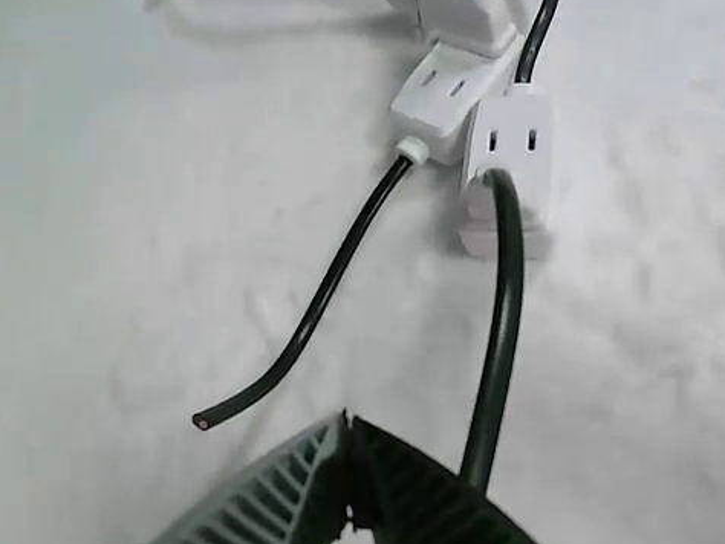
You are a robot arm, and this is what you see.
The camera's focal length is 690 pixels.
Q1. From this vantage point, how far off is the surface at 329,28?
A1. 267 millimetres

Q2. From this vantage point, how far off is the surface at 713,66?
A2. 210 millimetres

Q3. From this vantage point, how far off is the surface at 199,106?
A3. 264 millimetres

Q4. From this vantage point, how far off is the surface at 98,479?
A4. 204 millimetres

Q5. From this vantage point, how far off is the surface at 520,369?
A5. 186 millimetres

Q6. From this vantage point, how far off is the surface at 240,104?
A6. 259 millimetres

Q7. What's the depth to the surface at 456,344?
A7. 193 millimetres

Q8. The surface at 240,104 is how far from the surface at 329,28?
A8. 45 millimetres

